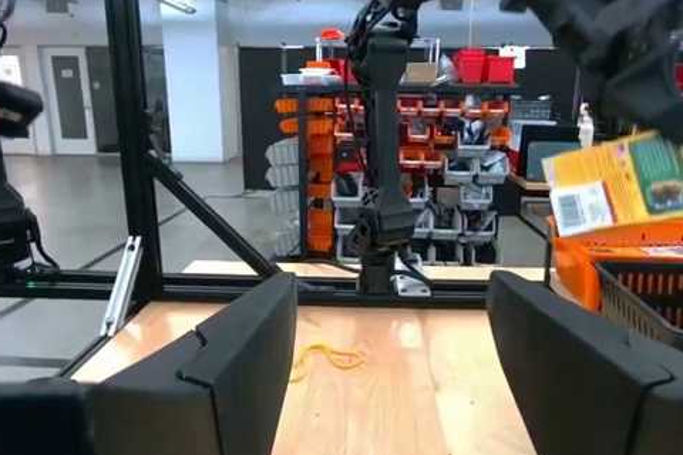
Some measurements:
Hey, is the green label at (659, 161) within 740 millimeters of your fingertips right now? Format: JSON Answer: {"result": true}
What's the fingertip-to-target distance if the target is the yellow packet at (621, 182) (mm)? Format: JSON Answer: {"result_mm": 333}
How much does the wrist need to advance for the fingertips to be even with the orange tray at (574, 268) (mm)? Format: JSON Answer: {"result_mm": 256}
